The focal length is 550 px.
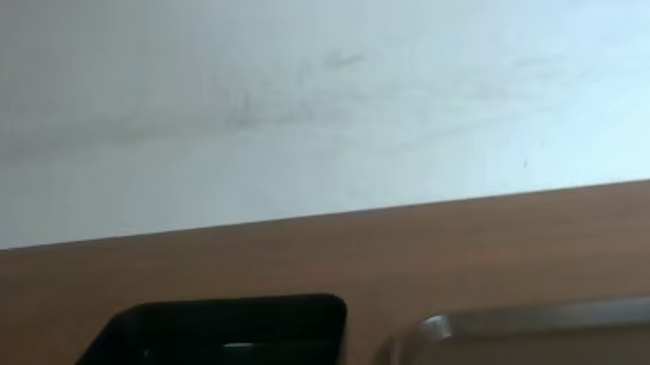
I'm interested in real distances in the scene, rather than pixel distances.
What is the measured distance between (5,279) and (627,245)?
2.164 feet

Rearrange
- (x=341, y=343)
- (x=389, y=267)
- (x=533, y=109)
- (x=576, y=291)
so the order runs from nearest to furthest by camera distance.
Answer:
(x=341, y=343) → (x=576, y=291) → (x=389, y=267) → (x=533, y=109)

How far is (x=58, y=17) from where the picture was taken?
0.602 metres

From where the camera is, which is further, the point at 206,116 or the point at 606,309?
the point at 206,116

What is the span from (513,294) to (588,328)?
0.068m

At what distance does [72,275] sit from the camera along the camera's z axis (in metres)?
0.609

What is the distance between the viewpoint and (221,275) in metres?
0.557

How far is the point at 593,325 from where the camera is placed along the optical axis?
0.391 meters

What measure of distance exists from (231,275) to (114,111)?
23.9 cm

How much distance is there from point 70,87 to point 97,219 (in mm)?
163

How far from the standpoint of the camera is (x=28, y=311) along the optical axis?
0.550 metres

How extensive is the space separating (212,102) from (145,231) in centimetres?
19.2

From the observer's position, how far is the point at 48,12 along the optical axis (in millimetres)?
601

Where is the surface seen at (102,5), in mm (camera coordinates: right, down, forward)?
(-231, -182, 593)

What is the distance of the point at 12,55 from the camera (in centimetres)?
62.1

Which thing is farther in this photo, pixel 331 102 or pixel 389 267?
pixel 331 102

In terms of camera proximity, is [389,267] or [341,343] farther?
[389,267]

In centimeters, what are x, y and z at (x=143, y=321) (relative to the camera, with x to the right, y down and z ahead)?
(-14.3, 11.0, 42.9)

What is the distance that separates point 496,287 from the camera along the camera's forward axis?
1.497 ft

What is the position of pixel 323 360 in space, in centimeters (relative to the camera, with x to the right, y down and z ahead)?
(-0.1, 13.3, 40.1)

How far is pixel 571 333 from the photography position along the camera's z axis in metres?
0.387

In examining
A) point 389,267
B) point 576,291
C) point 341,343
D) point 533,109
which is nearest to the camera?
point 341,343

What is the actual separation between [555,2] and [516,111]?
111 millimetres
